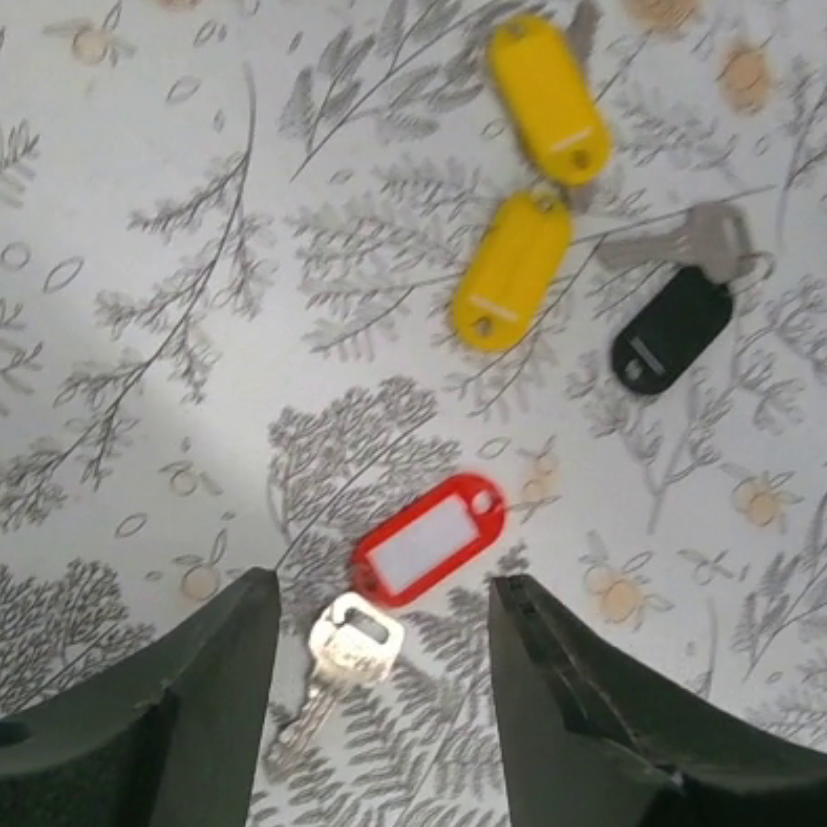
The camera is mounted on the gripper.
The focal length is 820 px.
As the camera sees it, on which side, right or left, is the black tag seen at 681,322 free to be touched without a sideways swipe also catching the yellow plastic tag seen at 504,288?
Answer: Right
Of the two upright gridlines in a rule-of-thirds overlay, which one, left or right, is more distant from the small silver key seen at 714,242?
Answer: Left
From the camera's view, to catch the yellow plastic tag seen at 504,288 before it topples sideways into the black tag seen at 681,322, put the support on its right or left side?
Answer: Right
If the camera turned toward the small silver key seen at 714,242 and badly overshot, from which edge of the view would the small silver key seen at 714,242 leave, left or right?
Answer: Left
